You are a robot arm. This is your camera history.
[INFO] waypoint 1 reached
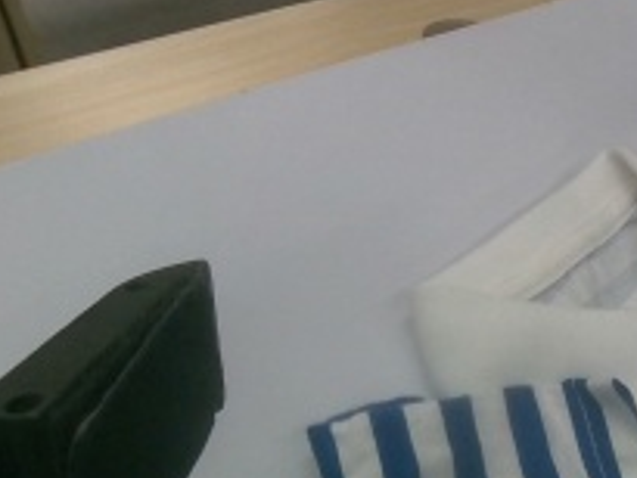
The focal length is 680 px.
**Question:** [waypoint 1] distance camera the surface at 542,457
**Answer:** 18 cm

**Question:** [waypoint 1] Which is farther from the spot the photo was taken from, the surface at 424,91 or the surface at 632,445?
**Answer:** The surface at 424,91

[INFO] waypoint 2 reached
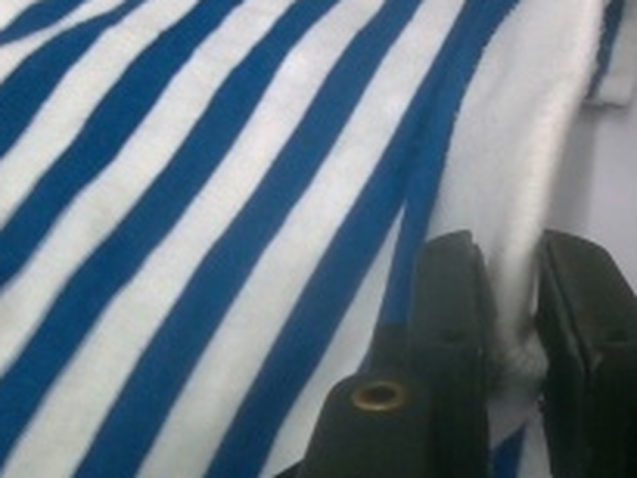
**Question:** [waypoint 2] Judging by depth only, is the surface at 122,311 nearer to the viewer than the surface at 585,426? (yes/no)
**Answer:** No

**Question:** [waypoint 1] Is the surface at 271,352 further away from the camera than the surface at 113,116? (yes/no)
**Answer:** No

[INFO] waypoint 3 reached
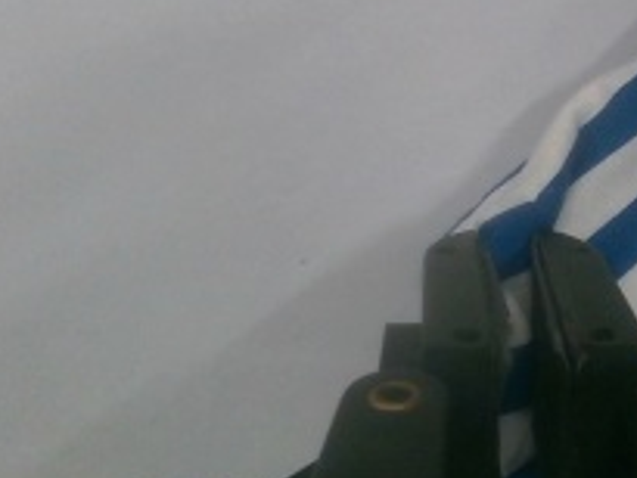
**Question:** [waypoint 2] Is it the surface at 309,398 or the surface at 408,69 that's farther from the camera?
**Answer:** The surface at 408,69

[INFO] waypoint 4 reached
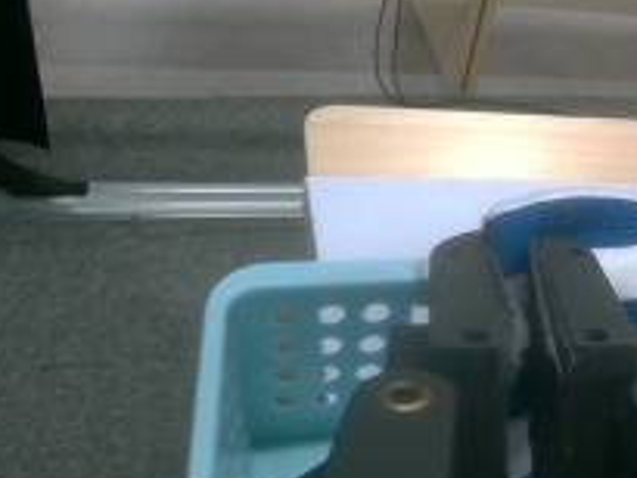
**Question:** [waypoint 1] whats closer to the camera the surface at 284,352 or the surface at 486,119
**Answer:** The surface at 284,352

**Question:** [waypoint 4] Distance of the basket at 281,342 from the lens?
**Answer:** 23 cm

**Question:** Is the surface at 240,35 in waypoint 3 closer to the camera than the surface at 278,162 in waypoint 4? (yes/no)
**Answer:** Yes

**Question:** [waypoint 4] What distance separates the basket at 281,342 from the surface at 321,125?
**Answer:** 24 cm

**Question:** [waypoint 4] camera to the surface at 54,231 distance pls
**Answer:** 123 cm

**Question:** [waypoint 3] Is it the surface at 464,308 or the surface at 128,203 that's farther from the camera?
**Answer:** The surface at 128,203

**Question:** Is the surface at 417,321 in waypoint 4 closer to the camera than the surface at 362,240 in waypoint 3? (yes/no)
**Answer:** No

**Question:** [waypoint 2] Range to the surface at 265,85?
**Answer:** 17 cm

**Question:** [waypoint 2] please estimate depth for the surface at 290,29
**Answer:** 18 cm

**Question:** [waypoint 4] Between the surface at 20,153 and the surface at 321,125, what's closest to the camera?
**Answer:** The surface at 321,125

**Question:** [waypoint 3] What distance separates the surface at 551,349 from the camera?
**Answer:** 8 cm

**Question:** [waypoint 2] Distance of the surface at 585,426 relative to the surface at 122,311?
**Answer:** 10 cm

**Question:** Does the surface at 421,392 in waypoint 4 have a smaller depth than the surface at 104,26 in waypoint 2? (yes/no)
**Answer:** Yes

